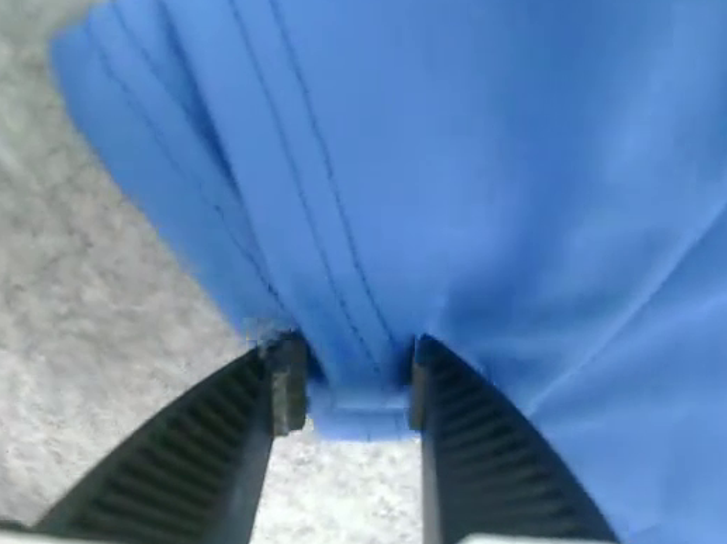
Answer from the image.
What's the depth of the point at 125,196 in this frame?
a: 3.2 cm
b: 6.4 cm
c: 12.8 cm
c
depth from camera for the point at 151,55
a: 6.7 cm
b: 10.1 cm
b
Estimate the real-world distance between the point at 125,196 and the point at 263,45.
a: 9.5 cm
b: 4.8 cm
b
